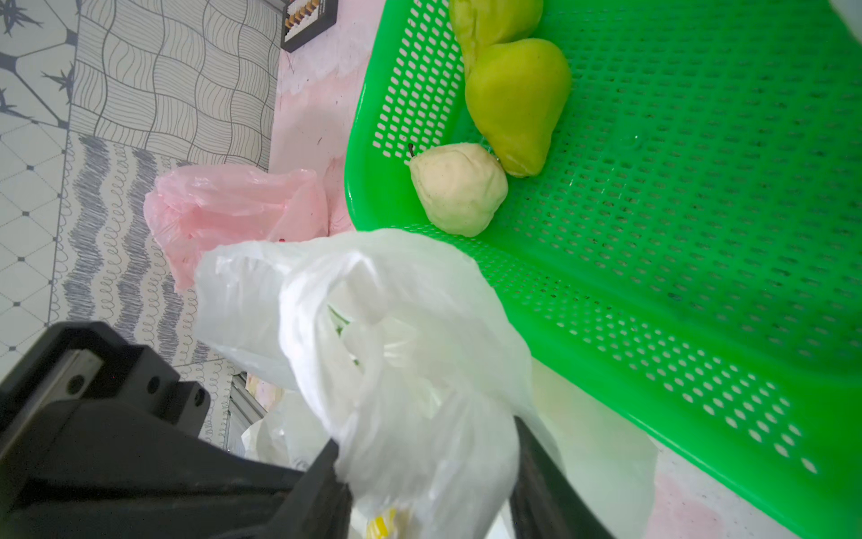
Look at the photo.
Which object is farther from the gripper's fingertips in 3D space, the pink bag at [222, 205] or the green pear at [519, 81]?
the pink bag
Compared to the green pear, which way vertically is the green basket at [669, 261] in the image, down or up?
down
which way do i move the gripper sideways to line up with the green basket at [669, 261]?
right
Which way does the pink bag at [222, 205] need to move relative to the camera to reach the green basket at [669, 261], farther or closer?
closer
